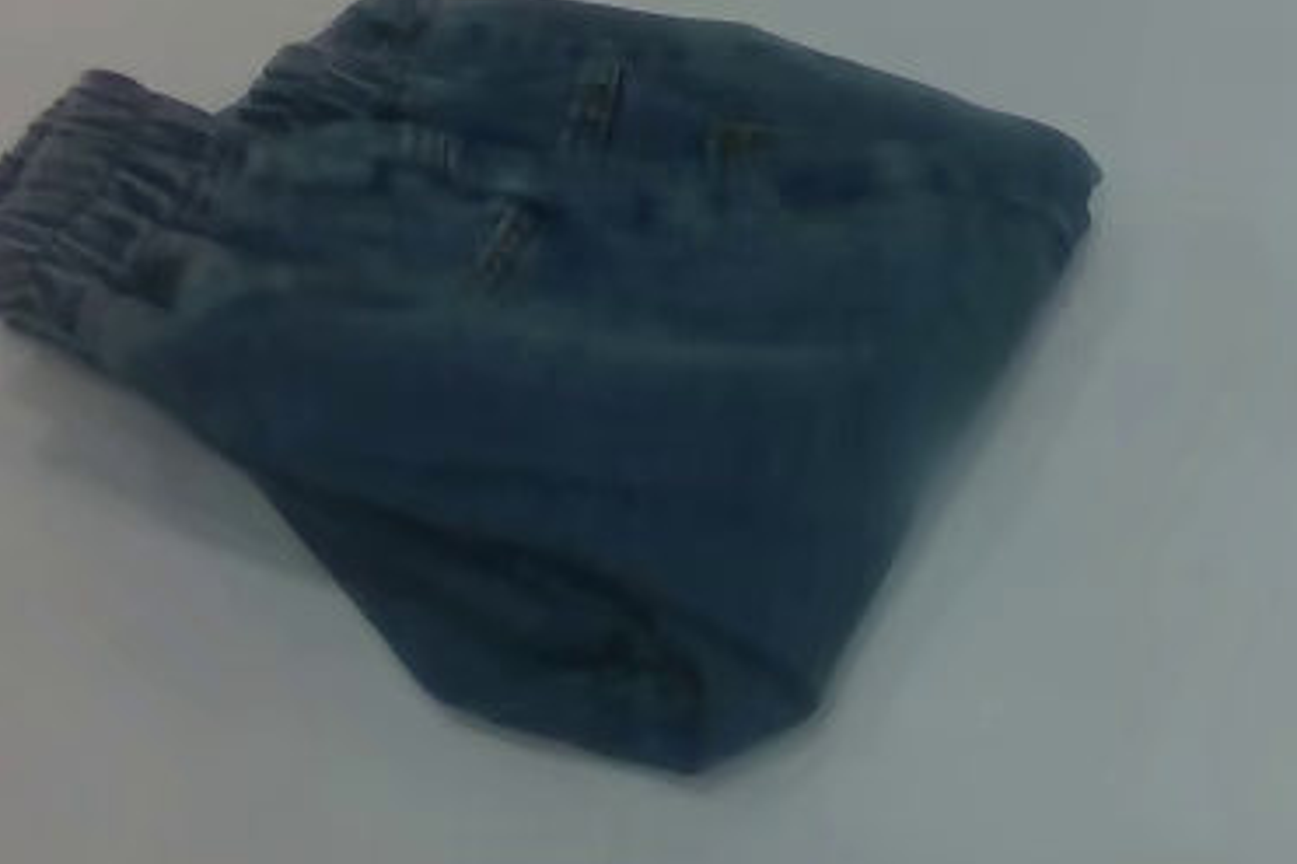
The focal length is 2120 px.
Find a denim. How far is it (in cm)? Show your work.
Pixel: (592, 320)
Edge pixels: (222, 116), (915, 510)
Apparent span = √((915 − 222)² + (510 − 116)²) = 797 px
Real span ≈ 23.0 cm
Distance = focal length × real span / apparent span = 2120 × 23.0 / 797 = 61.2 cm
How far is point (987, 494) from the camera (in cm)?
59.5
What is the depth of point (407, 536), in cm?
53.2
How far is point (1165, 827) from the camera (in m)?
0.526
